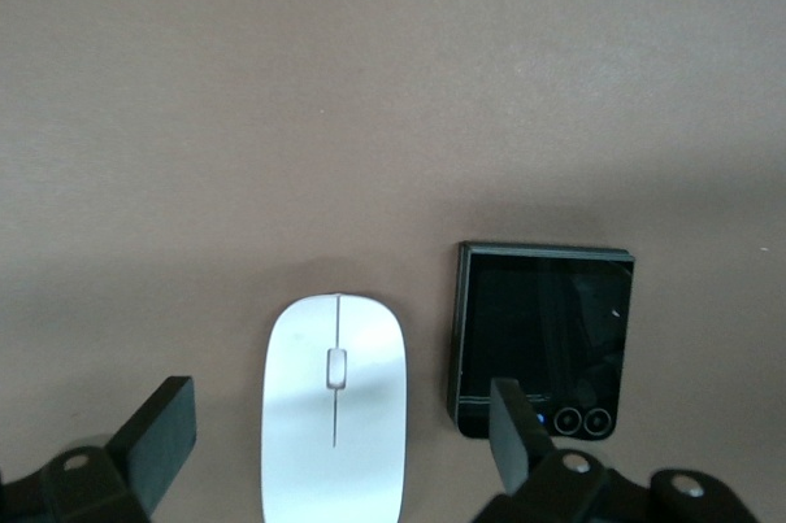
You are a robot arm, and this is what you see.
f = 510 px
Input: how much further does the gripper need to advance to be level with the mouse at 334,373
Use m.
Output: Approximately 0.029 m.
